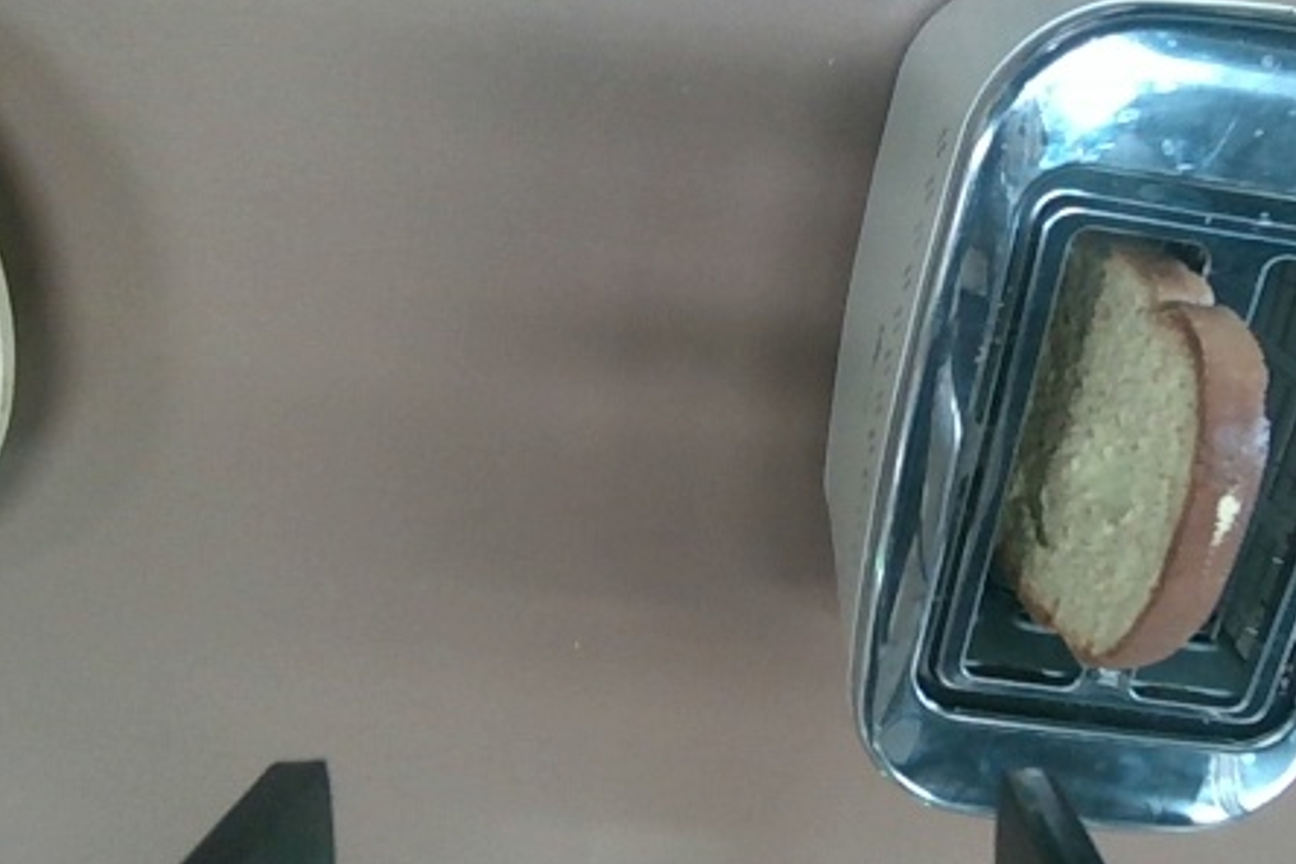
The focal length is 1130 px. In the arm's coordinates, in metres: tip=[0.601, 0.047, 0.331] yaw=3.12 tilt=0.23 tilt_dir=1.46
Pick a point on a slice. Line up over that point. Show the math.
Slice: at (1139, 450)
Going straight down, the gripper lands at: (734, 254)
Error right in the picture ≈ 0.106 m
Error up in the picture ≈ -0.001 m
Picture right, in the arm's axes = (cos(yaw), sin(yaw)) = (cos(3.12), sin(3.12)) = (-1.000, 0.022)
Picture up, in the arm's axes = (-sin(yaw), cos(yaw)) = (-0.022, -1.000)
Move = error right · picture right + error up · picture up = 0.106 · (-1.000, 0.022) + (-0.001) · (-0.022, -1.000) = (-0.106, 0.003) m
New position = tip + move = (0.601, 0.047) + (-0.106, 0.003) = (0.495, 0.050) m
Length of the move = √((-0.106)² + 0.003²) = 0.106 m
Lined up before the move (within 0.02 m)? 0.106 ≥ 0.02, so no
